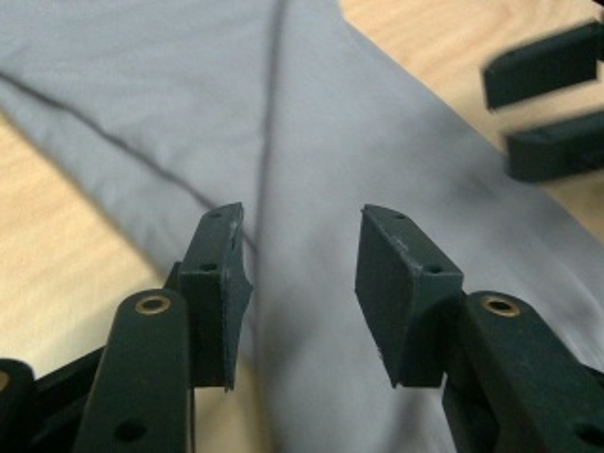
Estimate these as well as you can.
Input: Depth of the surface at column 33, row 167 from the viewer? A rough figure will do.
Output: around 15 cm
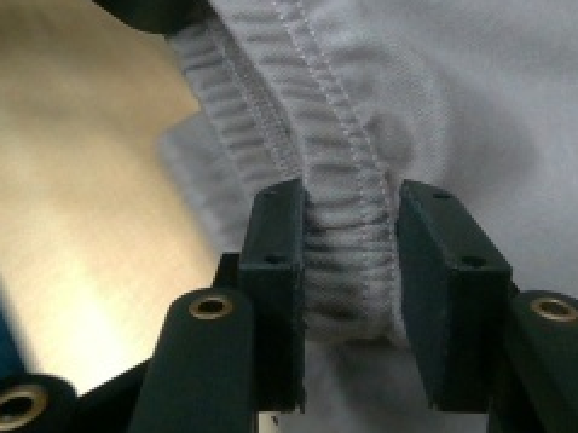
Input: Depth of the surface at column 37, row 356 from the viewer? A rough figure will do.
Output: around 14 cm
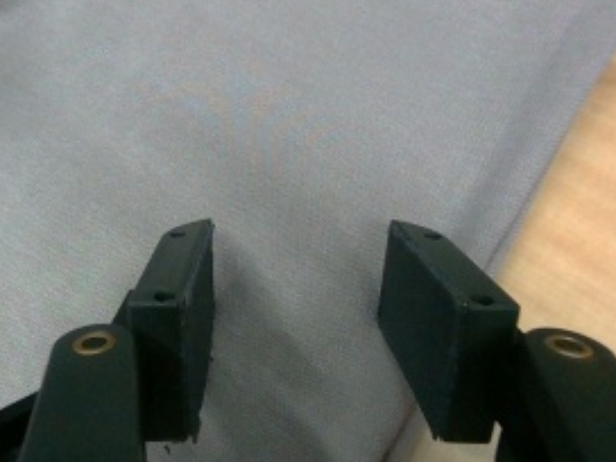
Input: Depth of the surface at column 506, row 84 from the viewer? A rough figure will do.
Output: around 14 cm
